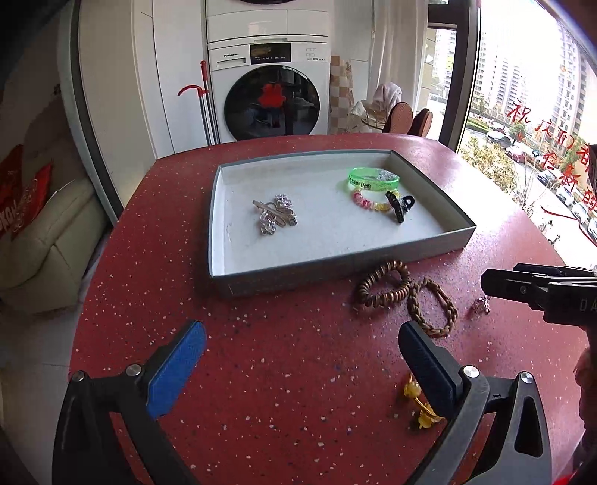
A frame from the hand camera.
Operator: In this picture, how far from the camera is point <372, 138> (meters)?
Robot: Approximately 0.488 meters.
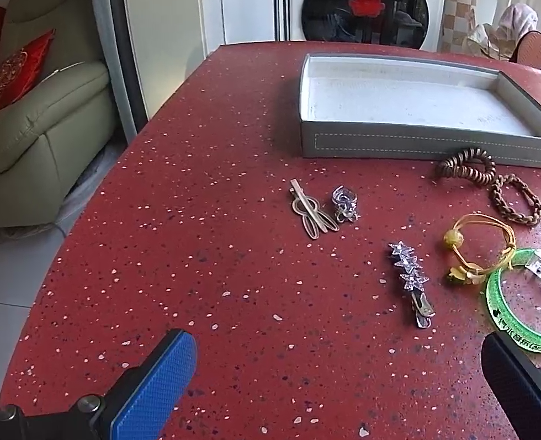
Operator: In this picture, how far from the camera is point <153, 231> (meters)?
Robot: Approximately 0.255 meters.
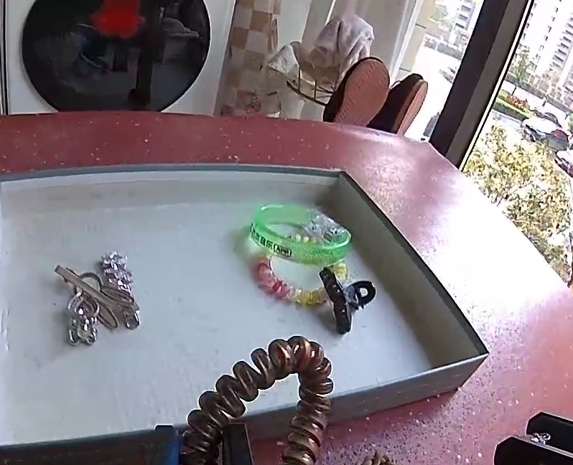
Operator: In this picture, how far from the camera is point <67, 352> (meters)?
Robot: Approximately 0.208 meters.
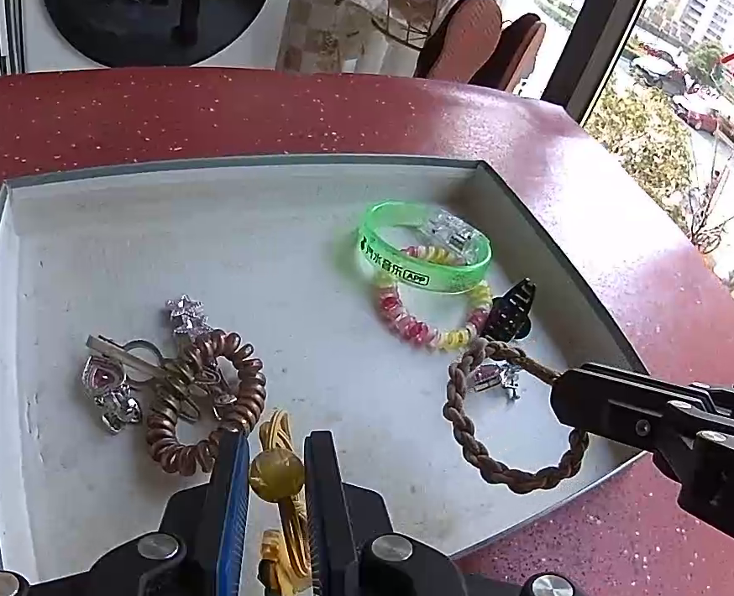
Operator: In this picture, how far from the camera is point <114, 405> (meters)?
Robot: Approximately 0.176 meters.
